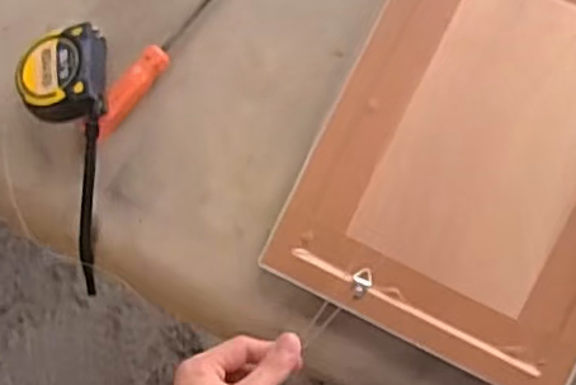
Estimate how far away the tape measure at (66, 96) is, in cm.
61.7
